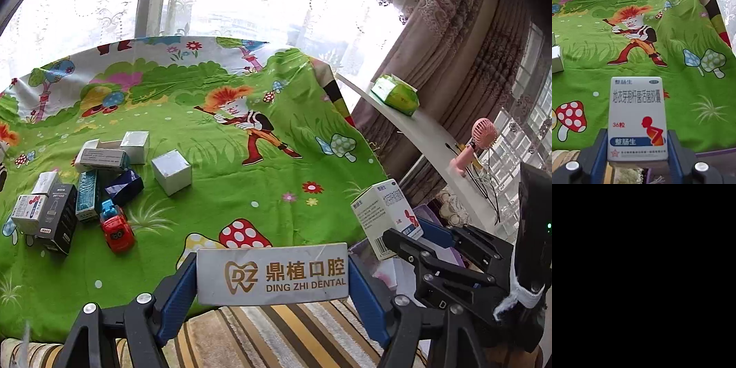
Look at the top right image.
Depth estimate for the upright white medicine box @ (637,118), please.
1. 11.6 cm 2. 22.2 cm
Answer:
1
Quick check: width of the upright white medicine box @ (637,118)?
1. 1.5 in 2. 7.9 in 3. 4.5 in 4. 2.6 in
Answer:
1
